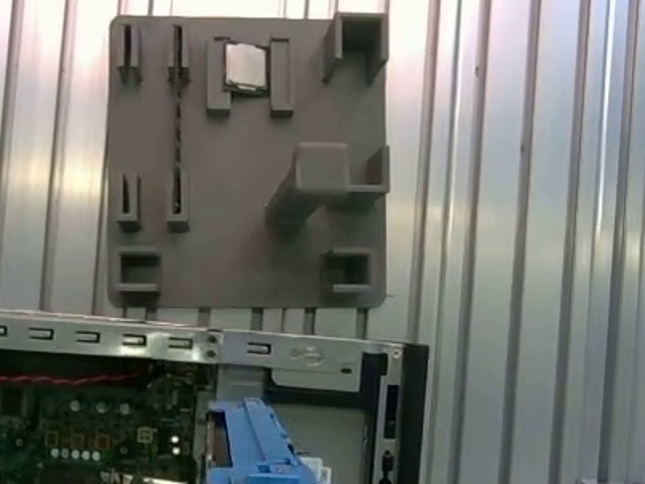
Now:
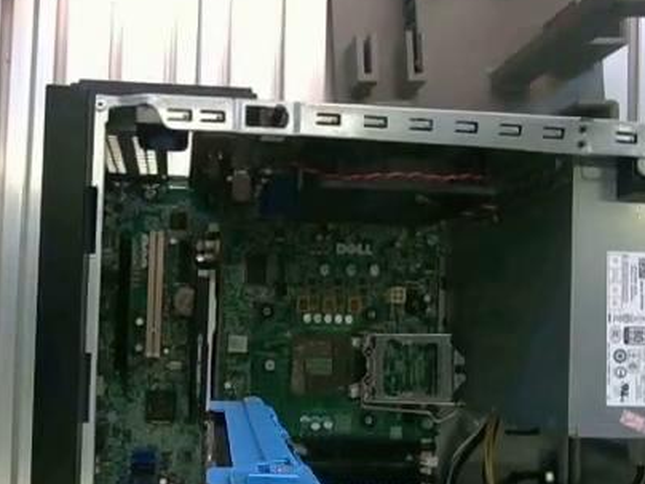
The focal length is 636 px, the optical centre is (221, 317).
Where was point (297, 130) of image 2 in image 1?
out of view
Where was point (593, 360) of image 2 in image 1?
out of view
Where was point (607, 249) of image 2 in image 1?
hidden
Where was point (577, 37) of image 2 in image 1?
[296, 204]
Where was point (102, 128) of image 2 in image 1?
out of view
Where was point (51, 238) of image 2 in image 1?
out of view
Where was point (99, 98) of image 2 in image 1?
out of view
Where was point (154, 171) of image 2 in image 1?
out of view
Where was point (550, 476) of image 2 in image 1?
out of view
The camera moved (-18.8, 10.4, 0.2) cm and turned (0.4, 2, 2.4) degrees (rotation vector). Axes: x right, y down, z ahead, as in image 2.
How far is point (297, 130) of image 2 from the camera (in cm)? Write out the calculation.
Same point in image 1: out of view, so can't triangulate
Estimated depth ≈ 29.1 cm
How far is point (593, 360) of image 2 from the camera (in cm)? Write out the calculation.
Same point in image 1: out of view, so can't triangulate
Estimated depth ≈ 31.3 cm
